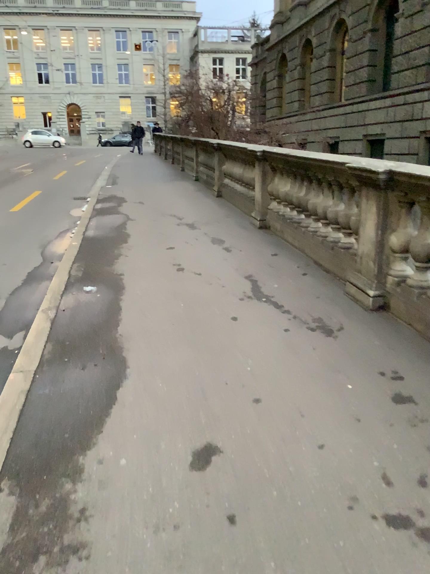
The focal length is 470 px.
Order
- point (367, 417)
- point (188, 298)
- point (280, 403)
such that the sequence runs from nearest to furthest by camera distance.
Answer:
point (367, 417) → point (280, 403) → point (188, 298)

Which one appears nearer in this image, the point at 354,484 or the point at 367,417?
the point at 354,484

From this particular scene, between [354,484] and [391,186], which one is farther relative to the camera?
[391,186]

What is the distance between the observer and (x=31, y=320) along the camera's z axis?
3.88 metres

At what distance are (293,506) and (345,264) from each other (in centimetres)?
257

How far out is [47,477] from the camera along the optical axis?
2.05 metres

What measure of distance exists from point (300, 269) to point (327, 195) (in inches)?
30.4

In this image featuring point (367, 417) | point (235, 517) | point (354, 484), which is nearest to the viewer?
point (235, 517)

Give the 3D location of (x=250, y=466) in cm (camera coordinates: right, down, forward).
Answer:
(16, 82, 209)

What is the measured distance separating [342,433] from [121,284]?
2.69m

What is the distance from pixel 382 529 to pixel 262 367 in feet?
4.16

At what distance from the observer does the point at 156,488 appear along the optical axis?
6.49 feet

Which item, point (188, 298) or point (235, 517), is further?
point (188, 298)

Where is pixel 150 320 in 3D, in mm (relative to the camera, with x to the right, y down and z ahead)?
(-489, 305, 3621)

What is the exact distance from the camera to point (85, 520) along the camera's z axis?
5.99ft

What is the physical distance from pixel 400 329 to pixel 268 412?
135 cm

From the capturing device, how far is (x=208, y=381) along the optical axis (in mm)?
2775

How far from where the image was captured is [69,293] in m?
4.27

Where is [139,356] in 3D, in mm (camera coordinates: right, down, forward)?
(-491, 494, 3090)

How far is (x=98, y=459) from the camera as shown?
216 cm

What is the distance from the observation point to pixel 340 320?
347 centimetres

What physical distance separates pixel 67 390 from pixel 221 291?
1.77 meters

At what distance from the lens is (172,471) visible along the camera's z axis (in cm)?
207
